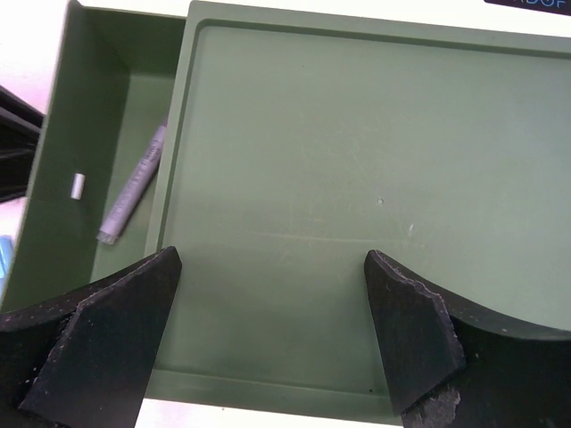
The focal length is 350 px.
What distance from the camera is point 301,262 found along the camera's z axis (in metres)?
0.150

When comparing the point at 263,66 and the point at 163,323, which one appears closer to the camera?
the point at 163,323

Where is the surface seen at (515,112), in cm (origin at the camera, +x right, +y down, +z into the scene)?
(10.6, -4.9, 16.0)

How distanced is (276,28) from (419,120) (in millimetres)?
81

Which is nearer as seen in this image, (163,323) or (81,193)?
(163,323)

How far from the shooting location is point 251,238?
0.499 ft

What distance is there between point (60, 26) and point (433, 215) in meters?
0.479

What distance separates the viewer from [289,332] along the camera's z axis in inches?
5.74

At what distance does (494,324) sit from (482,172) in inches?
4.05

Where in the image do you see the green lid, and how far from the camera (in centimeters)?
(357, 178), 15.6 centimeters

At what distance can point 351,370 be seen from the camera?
0.143 meters

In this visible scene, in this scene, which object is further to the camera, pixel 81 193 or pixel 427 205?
pixel 81 193

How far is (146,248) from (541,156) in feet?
0.591

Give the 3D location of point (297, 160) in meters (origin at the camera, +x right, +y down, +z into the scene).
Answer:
(0.005, -0.027, 0.158)

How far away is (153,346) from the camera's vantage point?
0.124 m

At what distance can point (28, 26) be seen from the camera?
41.0 centimetres

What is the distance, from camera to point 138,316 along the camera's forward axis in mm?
111

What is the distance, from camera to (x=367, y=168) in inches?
6.18
